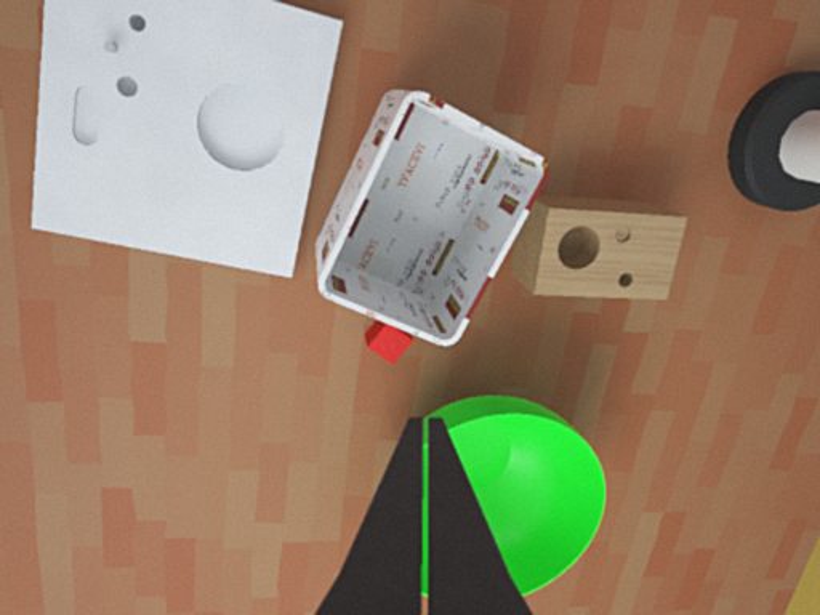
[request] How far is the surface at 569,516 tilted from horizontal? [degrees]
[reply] 74
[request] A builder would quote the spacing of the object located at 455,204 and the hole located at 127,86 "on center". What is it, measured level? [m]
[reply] 0.17
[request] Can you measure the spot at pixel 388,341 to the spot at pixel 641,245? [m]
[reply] 0.17
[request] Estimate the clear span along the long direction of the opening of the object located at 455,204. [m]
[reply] 0.11
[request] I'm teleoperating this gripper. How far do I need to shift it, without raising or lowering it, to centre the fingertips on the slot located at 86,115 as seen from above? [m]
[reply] 0.15
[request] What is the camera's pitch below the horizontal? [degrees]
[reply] 67
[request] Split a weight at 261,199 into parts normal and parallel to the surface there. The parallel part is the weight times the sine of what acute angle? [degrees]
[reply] 0
